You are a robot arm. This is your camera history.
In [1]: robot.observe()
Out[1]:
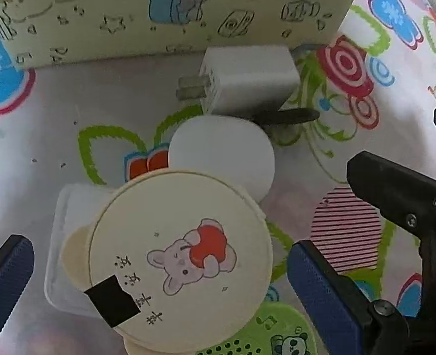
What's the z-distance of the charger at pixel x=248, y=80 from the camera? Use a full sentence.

The camera sees the charger at pixel x=248, y=80 at a depth of 13.9cm.

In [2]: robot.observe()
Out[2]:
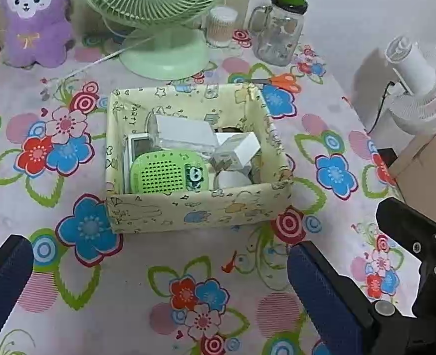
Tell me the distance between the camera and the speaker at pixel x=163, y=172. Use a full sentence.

From the viewpoint of this photo, the speaker at pixel x=163, y=172 is 35.2cm away.

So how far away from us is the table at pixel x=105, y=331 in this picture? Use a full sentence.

Relative to the camera, the table at pixel x=105, y=331 sits at a depth of 29.3cm.

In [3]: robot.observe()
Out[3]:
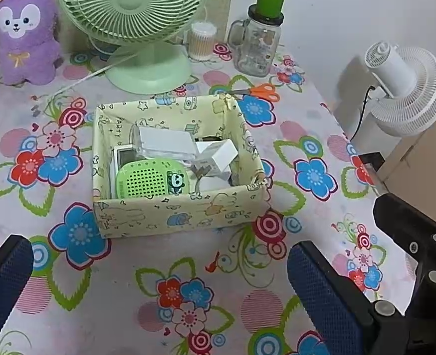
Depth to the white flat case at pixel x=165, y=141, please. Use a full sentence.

The range from the camera to the white flat case at pixel x=165, y=141 is 40.2cm.

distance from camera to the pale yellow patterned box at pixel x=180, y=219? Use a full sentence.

As far as I can tell, the pale yellow patterned box at pixel x=180, y=219 is 35.4cm from the camera.

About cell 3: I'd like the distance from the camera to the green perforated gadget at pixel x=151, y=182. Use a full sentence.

From where the picture was taken, the green perforated gadget at pixel x=151, y=182 is about 37.4cm away.

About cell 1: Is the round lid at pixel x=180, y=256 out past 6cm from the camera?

yes

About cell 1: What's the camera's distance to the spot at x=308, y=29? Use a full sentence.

Seen from the camera, the spot at x=308, y=29 lies at a depth of 16.4cm.

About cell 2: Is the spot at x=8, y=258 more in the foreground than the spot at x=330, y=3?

yes

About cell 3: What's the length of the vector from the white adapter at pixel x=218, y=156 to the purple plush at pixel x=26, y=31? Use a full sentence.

distance from the white adapter at pixel x=218, y=156 to the purple plush at pixel x=26, y=31 is roughly 41.0cm

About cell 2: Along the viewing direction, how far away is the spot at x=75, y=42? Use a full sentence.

The estimated depth of the spot at x=75, y=42 from the camera is 53.0cm.

